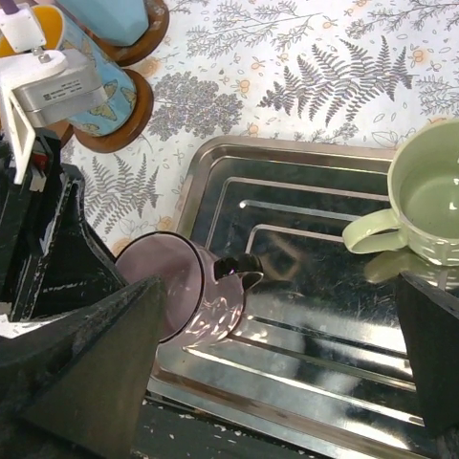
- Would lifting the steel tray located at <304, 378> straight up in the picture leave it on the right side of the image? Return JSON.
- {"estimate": "yes"}
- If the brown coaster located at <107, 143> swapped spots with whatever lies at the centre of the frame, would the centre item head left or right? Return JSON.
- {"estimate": "left"}
